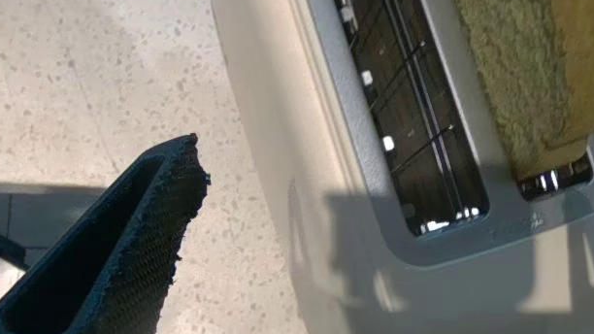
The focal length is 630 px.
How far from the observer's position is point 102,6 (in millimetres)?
370

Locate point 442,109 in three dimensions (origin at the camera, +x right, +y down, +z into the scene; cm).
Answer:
(5.3, -2.1, 22.3)

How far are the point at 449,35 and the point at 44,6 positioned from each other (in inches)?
9.73

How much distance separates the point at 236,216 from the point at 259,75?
5.16 inches

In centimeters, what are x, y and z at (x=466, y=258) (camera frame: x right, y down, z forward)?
(5.6, 3.0, 19.9)

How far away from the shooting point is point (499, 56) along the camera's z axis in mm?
197

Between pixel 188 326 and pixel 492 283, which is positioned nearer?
pixel 492 283

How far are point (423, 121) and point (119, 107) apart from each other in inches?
7.62

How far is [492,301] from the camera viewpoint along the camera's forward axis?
19.7 centimetres

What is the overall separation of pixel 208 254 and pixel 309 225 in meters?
0.134

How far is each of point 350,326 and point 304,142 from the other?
6.5cm

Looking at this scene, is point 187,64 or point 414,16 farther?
point 187,64

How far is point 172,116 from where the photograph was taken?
364 mm

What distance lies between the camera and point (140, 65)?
1.202 ft

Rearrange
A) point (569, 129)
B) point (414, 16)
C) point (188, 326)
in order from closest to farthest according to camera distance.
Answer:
point (569, 129) < point (414, 16) < point (188, 326)

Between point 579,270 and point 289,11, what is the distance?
0.431 feet

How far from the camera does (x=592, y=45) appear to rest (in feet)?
0.502

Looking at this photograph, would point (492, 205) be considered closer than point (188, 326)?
Yes

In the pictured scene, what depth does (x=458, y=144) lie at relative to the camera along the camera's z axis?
21.8 centimetres

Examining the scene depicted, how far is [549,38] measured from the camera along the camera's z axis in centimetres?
16.0

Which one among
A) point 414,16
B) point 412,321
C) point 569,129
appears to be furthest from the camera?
point 414,16

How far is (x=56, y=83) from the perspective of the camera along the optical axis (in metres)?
0.360

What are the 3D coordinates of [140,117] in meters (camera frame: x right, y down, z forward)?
(-0.086, -0.027, 0.362)
